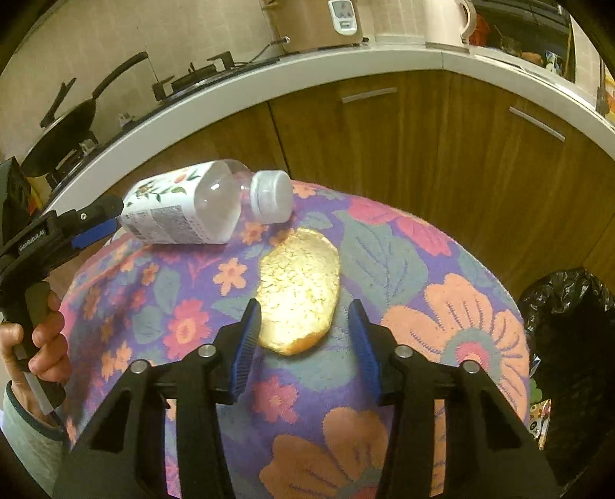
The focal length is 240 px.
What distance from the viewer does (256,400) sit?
11.3 centimetres

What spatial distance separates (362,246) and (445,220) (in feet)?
2.277

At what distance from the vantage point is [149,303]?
17.9 centimetres

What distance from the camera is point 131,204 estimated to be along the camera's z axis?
178mm

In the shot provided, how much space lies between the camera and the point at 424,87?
0.412m

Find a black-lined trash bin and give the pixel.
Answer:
(569,346)

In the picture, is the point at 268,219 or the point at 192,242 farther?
the point at 192,242

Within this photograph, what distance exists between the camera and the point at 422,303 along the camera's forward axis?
12.7 centimetres

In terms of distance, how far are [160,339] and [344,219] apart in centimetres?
17.7

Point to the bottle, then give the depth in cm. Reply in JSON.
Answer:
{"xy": [200, 207], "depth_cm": 15.9}

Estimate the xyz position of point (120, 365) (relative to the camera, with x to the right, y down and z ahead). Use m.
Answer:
(-0.165, 0.103, 0.142)

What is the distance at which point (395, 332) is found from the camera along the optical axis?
4.75 inches

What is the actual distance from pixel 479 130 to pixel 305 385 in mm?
628

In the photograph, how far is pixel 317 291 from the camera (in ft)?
0.432

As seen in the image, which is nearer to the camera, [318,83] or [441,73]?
[318,83]

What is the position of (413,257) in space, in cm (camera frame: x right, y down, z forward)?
(7.1, 0.5, 14.7)

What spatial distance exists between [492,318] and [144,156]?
0.424 meters

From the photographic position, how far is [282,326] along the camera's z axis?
124 millimetres

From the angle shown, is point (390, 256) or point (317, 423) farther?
point (390, 256)
